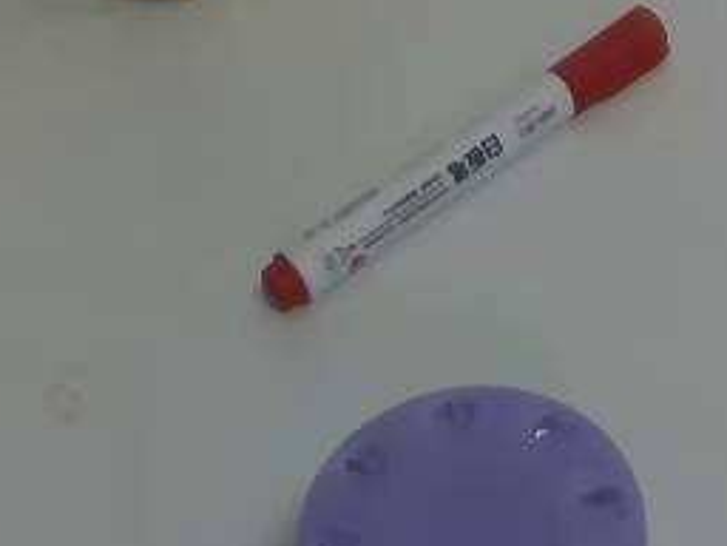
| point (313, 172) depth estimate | 0.501m. |
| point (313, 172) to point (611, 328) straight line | 0.105m. |
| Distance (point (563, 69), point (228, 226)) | 0.107m. |
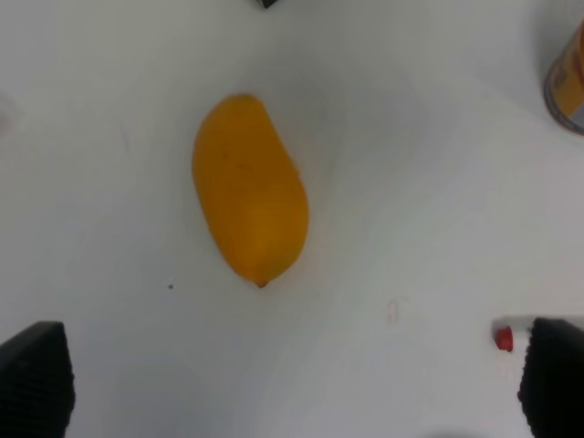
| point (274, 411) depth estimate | 0.347m. |
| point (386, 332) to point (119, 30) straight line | 0.288m. |
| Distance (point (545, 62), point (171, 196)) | 0.262m. |
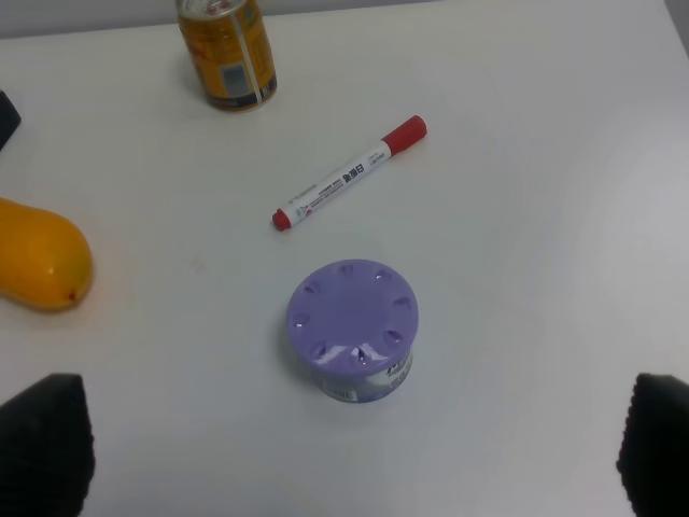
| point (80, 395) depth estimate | 0.115m. |
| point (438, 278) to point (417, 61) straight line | 0.228m. |
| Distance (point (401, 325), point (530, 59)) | 0.312m. |
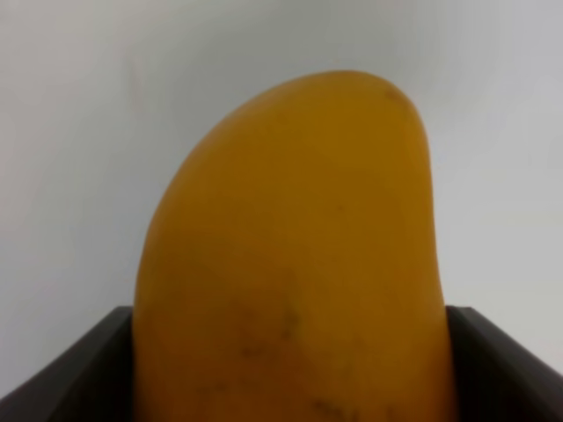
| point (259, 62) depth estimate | 0.286m. |
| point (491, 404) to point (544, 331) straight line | 0.211m. |
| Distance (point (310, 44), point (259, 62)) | 0.029m. |
